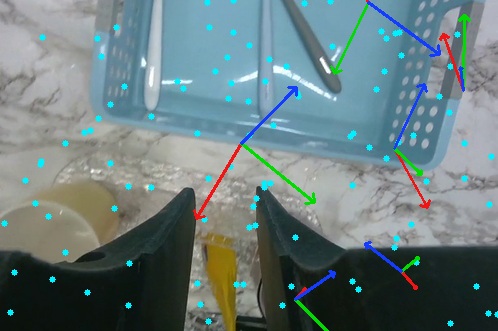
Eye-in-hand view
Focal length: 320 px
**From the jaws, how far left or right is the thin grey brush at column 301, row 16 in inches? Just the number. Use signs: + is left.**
-2.7

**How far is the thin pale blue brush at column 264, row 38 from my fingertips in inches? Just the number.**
8.6

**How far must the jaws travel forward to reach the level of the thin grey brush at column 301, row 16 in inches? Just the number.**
8.9

